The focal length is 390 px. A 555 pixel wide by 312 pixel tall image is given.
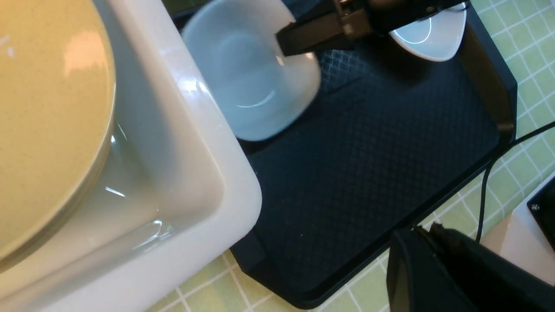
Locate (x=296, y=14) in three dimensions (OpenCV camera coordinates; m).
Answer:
(0.019, -0.164, 0.442)

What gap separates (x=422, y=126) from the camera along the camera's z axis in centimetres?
47.7

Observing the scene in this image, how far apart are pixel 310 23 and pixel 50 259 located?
0.291 meters

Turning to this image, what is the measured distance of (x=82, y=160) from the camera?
0.706 feet

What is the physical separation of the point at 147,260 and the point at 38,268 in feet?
0.519

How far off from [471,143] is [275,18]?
29.5 centimetres

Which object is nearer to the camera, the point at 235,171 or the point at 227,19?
the point at 235,171

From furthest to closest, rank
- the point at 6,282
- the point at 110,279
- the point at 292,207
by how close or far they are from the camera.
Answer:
the point at 292,207 → the point at 6,282 → the point at 110,279

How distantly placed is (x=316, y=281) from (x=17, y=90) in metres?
0.291

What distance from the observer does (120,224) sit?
32.8 centimetres

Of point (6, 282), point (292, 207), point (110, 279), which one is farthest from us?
point (292, 207)

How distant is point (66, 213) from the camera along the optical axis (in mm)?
219

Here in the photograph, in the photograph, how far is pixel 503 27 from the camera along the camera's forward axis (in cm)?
58.1

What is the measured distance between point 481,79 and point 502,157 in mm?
107

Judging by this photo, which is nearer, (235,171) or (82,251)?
(235,171)

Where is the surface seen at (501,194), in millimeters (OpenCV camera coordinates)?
(284, 44, 504)

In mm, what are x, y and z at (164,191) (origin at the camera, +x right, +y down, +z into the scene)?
(-94, 25, 323)

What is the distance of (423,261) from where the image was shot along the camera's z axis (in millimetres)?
97

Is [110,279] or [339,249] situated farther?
[339,249]

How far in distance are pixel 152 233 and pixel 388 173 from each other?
0.852 ft

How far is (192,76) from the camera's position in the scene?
22.7cm

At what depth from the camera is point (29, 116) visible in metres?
0.221

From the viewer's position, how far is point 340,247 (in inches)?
15.76
